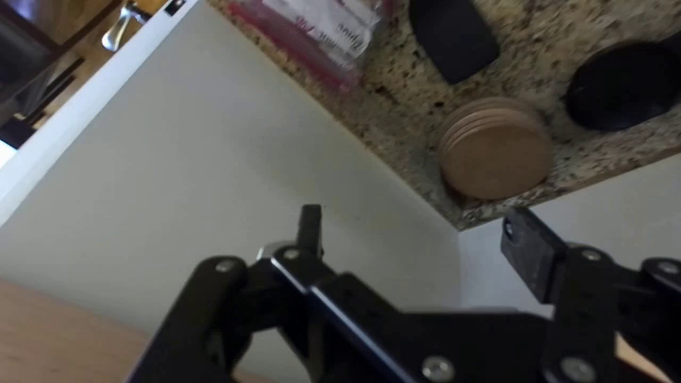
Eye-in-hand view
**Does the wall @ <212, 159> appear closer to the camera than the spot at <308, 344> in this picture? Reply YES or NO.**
NO

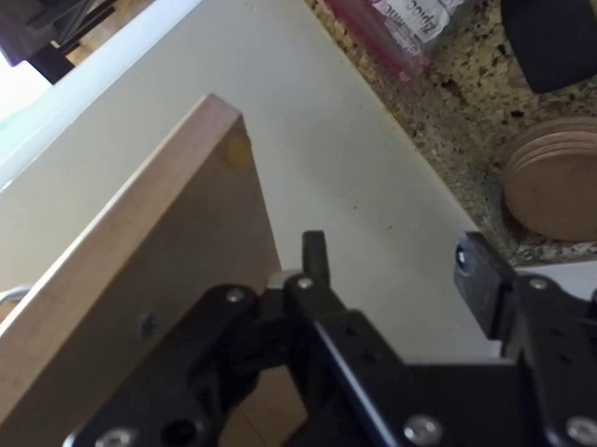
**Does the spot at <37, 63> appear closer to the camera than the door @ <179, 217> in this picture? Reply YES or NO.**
NO

